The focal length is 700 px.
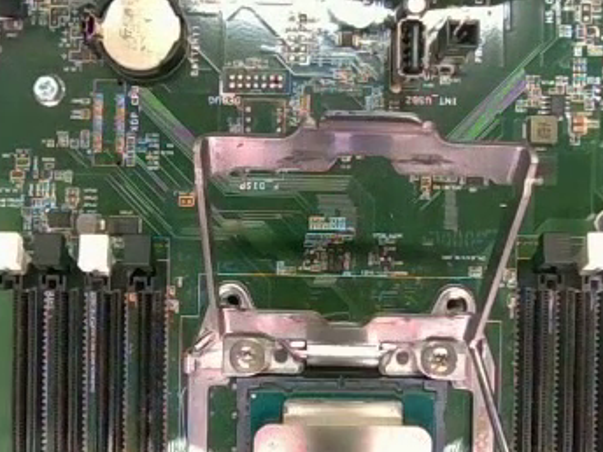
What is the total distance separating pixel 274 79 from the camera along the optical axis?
175 mm

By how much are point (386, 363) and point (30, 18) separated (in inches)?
4.90

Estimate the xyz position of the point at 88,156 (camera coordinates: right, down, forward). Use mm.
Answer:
(-54, -17, 176)

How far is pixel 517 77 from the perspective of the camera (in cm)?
17.5

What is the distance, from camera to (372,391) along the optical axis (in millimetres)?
168

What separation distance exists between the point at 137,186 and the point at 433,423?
0.094 metres

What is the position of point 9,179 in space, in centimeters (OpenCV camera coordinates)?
(-7.4, -1.2, 17.6)

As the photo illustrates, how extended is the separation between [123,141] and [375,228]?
6.7 cm

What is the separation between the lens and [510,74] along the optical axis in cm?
17.5

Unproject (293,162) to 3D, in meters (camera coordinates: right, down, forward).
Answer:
(-0.002, -0.015, 0.167)

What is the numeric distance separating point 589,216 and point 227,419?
105 millimetres

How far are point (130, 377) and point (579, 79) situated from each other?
0.136 meters

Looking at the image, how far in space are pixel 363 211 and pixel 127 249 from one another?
0.192 feet

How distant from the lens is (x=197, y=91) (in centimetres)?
17.6

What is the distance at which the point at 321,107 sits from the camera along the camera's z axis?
17.5 centimetres

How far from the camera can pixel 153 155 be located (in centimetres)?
17.6

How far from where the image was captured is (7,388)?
0.173 metres

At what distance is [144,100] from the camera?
0.576 ft
